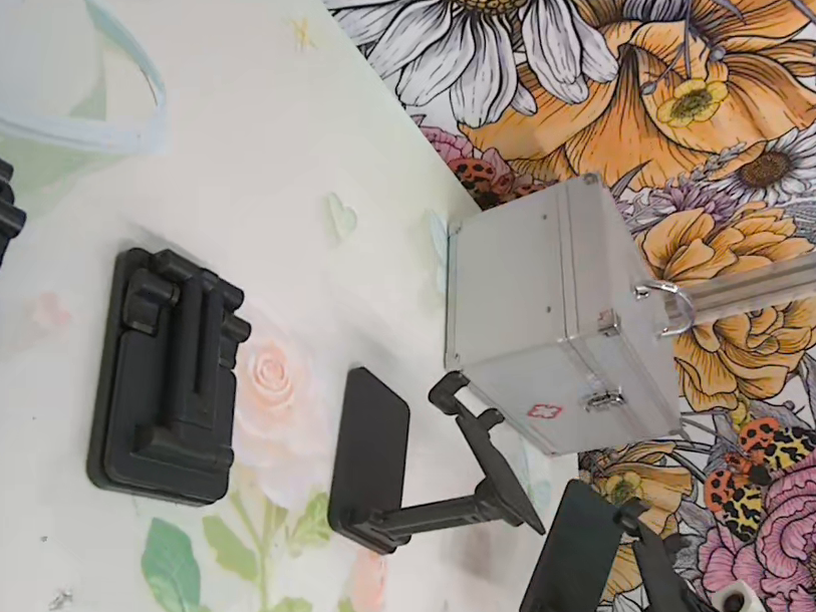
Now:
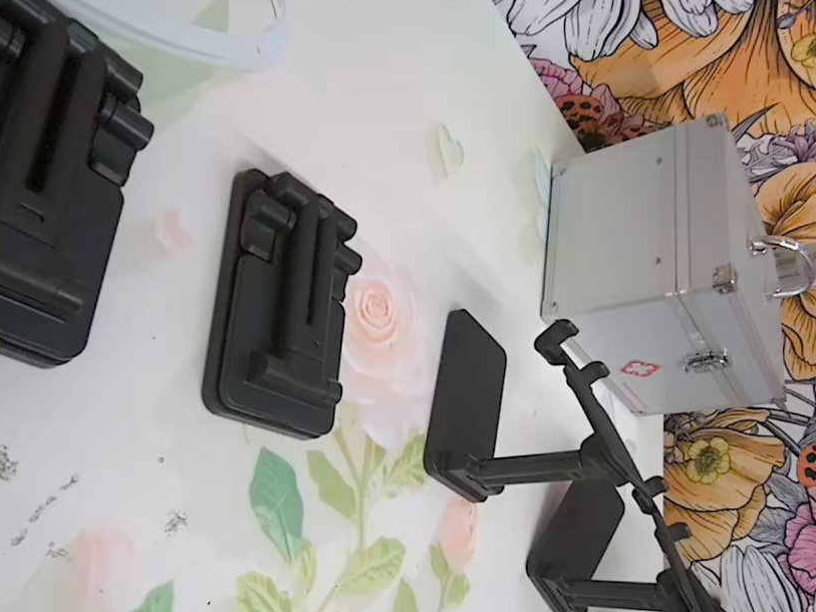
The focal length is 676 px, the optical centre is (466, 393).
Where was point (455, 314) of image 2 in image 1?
[354, 372]
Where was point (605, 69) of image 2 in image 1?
[492, 135]
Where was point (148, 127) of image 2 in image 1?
[20, 216]
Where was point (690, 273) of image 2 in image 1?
[578, 319]
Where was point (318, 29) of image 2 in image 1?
[200, 112]
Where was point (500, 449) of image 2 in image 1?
[406, 500]
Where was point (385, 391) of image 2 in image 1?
[284, 452]
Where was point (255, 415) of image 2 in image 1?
[144, 486]
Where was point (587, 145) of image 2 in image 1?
[483, 204]
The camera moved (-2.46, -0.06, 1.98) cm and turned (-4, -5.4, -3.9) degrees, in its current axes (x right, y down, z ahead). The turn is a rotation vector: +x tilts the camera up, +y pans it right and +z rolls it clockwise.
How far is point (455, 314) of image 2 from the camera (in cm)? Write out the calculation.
In image 1: (354, 372)
Lens distortion: small
With the camera's turn undone = (354, 372) rotated by (4, 5.4, 3.9) degrees = (422, 320)
Disparity in x = 422 − 455 = -33 px
Pixels from centre = 422 − 466 = -44 px
Depth = (focal length × move right − pixels from centre × move ahead) ÷ disparity = (676 × (-2.46) − (-44) × 1.98) ÷ (-33) = (-1662.96 − (-87.12)) ÷ (-33) = -1575.84 ÷ (-33) = 47.8 cm
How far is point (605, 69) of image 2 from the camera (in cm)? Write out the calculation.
In image 1: (492, 135)
Lens distortion: small, but non-square pixels can throw off triangulation
Estimated depth ≈ 65.4 cm
